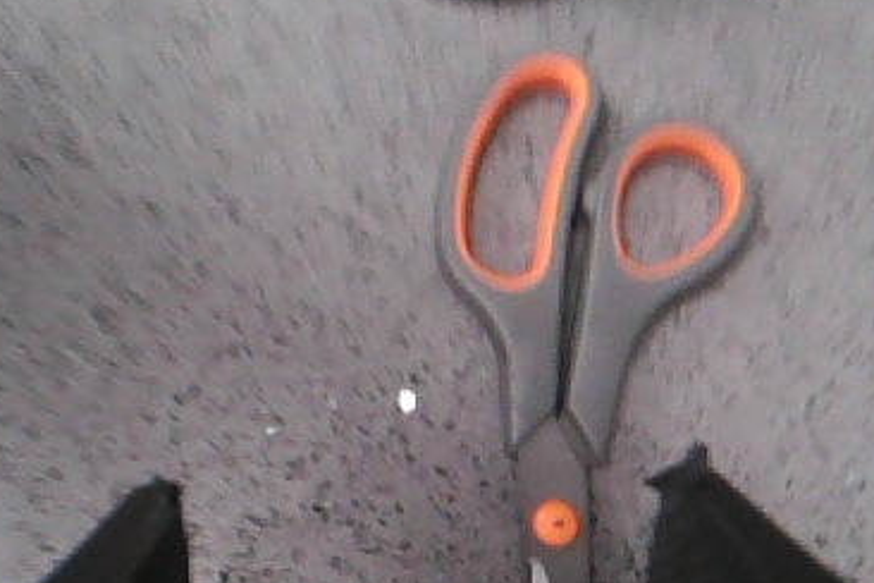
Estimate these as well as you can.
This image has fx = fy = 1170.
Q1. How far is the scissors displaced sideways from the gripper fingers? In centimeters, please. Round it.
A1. 4 right

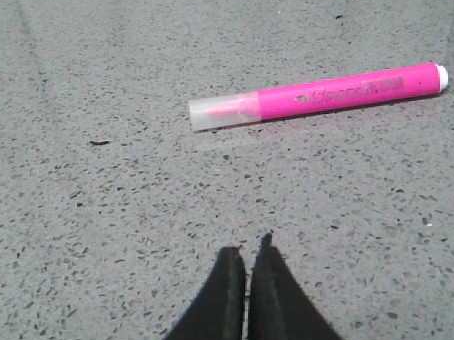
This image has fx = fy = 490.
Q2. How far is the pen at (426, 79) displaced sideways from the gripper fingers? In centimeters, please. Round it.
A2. 9 right

